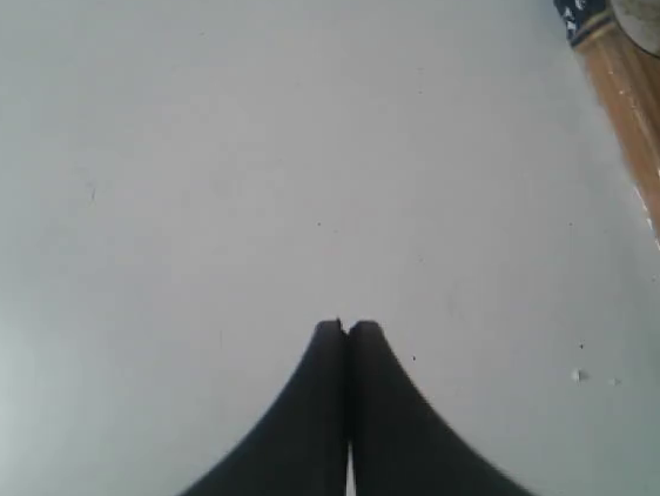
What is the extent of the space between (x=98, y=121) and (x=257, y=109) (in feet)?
0.45

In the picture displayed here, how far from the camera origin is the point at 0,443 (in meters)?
0.39

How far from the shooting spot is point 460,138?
325mm

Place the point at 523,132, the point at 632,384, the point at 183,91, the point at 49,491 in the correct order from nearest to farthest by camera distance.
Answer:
the point at 632,384 < the point at 523,132 < the point at 49,491 < the point at 183,91

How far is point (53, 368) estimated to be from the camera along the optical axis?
1.279 ft

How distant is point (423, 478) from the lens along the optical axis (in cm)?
6.8

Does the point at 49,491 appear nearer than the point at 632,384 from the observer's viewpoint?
No

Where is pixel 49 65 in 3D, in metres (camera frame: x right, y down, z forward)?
(-0.228, -0.149, 0.470)

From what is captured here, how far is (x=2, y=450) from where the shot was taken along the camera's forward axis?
0.39 metres

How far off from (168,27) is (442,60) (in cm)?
21.6

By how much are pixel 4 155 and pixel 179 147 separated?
16.8cm

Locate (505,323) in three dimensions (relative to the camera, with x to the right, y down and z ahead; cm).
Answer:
(8.8, 3.8, 29.3)

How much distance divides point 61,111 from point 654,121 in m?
0.41

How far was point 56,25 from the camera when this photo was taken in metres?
0.48

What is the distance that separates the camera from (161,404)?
0.35 meters

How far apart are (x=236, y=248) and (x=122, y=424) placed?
0.12m

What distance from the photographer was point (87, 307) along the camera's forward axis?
39.4 cm

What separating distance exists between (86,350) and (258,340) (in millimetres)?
125

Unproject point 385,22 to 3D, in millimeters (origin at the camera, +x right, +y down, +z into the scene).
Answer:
(35, -142, 358)

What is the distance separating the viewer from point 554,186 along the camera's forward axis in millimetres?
299

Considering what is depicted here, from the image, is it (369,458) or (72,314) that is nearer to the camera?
(369,458)

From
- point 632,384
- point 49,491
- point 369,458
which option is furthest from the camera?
point 49,491

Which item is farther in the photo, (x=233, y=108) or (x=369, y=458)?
(x=233, y=108)
